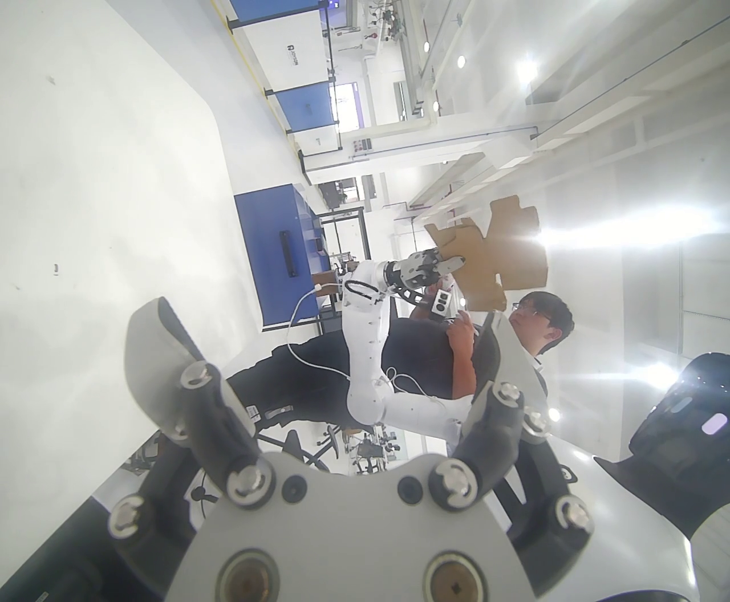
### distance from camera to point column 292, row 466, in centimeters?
Approx. 6.2 cm.

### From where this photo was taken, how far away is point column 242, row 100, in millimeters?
Approx. 3097 mm.

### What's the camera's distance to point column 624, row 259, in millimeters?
Approx. 4190 mm.

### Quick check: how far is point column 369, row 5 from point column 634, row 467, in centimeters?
Approx. 770.9 cm.

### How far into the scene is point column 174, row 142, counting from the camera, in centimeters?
Approx. 48.6 cm.

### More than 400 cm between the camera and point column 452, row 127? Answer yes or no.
Yes.

